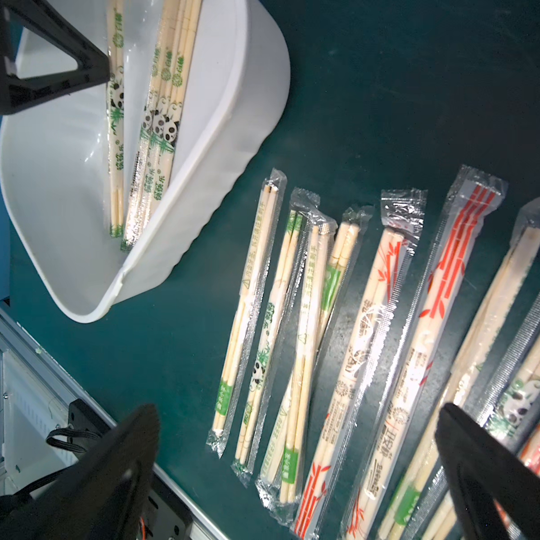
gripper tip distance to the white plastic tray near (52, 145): 0.287 metres.
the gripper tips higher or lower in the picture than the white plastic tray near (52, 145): Lower.
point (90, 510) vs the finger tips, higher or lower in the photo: Lower.
